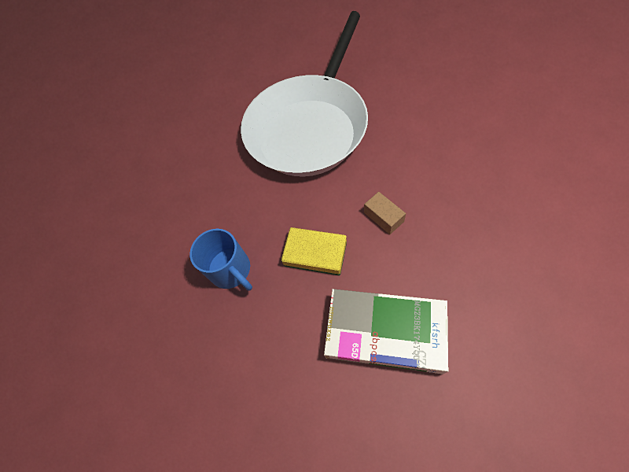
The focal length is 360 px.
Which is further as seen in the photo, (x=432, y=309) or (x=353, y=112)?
(x=353, y=112)

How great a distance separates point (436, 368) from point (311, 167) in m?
0.401

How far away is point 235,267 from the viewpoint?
0.549 m

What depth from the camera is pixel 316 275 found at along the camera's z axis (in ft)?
1.924

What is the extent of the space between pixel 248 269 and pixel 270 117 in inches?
13.13

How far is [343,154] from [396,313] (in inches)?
12.62

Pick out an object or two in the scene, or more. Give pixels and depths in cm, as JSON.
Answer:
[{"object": "mug", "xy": [217, 255], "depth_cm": 61.9}, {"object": "pan", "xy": [307, 119], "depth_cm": 73.3}, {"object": "box", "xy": [388, 330], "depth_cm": 50.1}, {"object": "sponge", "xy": [314, 251], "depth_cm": 57.7}]

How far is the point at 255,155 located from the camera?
66.3 centimetres

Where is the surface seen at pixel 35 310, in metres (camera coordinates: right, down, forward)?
(-0.474, 0.126, 0.616)

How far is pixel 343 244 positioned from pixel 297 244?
0.246ft

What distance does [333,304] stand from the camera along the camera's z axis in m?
0.526

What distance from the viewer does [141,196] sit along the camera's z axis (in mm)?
699

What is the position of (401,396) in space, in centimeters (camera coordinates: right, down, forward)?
(11.9, 21.9, 49.5)

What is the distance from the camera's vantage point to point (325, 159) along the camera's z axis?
683 millimetres

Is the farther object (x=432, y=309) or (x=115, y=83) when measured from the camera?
(x=115, y=83)

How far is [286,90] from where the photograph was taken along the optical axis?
740mm

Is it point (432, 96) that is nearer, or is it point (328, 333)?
point (328, 333)

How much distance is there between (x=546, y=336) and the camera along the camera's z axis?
0.508 m
